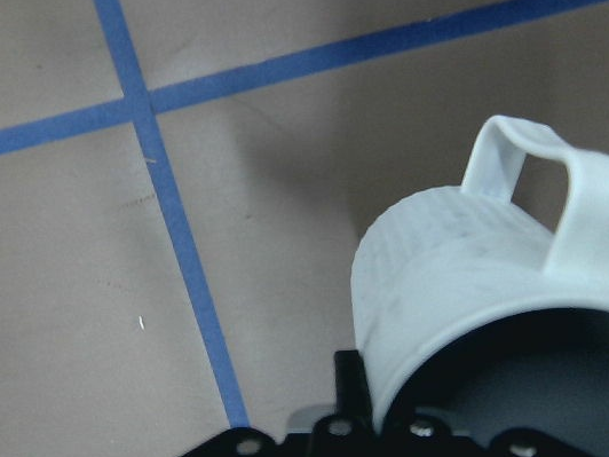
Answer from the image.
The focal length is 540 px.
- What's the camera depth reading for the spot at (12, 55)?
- around 22.1 centimeters
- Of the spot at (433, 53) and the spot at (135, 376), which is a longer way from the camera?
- the spot at (135, 376)
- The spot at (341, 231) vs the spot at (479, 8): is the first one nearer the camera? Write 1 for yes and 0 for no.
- 0
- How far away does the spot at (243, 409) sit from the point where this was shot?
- around 28.0 centimeters
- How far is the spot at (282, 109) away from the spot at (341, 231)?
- around 6.2 centimeters
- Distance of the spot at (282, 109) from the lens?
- around 22.9 centimeters
